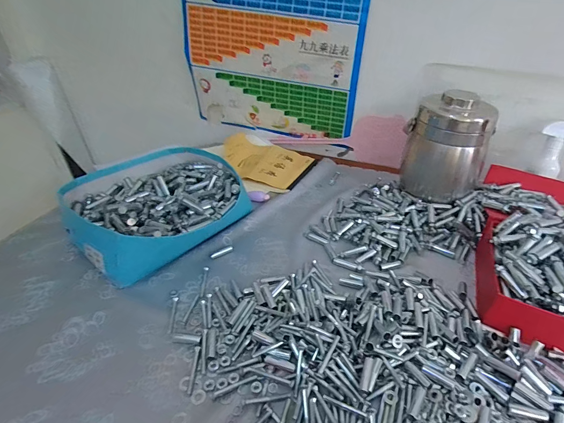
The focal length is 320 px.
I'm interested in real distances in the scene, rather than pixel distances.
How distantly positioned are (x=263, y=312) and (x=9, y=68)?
1.202m

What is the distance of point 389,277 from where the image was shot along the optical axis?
0.523 m

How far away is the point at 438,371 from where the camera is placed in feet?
1.257

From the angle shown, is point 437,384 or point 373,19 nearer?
point 437,384

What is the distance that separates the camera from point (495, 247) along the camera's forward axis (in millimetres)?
468

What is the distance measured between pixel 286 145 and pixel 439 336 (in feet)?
2.240

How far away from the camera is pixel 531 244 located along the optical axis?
43.5 cm

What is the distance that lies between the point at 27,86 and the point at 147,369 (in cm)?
116.9

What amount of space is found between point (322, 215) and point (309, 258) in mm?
123

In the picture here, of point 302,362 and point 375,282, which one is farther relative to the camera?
point 375,282

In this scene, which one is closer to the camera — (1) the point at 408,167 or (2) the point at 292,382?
(2) the point at 292,382

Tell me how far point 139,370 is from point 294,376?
0.626 ft

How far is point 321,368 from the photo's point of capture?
38.3 centimetres

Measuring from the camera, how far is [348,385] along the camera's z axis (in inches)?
14.56

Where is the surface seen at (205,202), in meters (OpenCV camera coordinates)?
(-0.135, -0.016, 0.608)

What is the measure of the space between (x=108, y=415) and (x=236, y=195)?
0.356 meters

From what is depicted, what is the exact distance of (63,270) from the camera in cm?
57.4

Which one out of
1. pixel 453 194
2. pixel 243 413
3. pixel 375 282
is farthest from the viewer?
pixel 453 194

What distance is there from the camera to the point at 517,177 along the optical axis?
25.22 inches

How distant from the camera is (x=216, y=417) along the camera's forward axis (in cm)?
37.0

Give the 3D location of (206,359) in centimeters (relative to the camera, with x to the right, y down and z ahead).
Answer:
(-9.2, 18.6, 41.8)

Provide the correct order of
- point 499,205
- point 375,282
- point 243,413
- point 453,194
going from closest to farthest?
point 243,413
point 375,282
point 499,205
point 453,194

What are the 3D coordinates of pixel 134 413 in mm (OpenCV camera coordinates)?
(-162, 225, 381)
